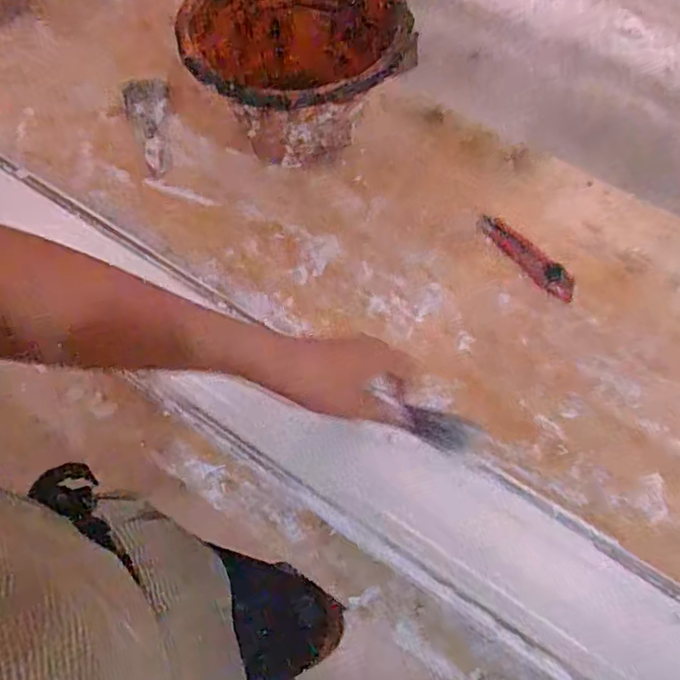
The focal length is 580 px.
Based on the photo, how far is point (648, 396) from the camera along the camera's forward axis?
64.2 centimetres

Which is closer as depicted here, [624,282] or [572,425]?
[572,425]

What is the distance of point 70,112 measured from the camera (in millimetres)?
884

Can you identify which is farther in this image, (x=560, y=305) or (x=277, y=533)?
(x=560, y=305)

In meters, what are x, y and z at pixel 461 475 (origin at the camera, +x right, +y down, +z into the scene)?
(0.113, 0.126, 0.535)

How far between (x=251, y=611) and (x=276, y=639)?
3.4 centimetres

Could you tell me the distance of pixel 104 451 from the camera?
0.612 m

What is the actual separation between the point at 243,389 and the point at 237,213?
26.9 centimetres

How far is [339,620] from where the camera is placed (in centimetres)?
53.2

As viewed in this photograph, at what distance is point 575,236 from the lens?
2.335ft

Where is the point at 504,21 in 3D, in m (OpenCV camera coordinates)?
(0.682, -1.321, 2.392)

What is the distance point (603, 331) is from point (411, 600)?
376mm

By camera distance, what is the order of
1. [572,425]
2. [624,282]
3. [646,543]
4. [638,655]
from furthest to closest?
[624,282] > [572,425] > [646,543] > [638,655]

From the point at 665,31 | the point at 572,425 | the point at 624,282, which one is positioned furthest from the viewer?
the point at 665,31

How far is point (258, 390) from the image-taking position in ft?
1.860

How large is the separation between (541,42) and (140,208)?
7.117 feet

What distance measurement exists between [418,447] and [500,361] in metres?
0.171

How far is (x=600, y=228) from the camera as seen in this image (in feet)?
2.352

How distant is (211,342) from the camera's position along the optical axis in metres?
0.427

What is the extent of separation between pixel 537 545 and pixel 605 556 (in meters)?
0.061

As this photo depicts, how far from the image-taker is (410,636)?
0.521 m

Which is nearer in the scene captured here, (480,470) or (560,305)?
(480,470)

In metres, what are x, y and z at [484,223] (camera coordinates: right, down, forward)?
(0.181, -0.147, 0.725)
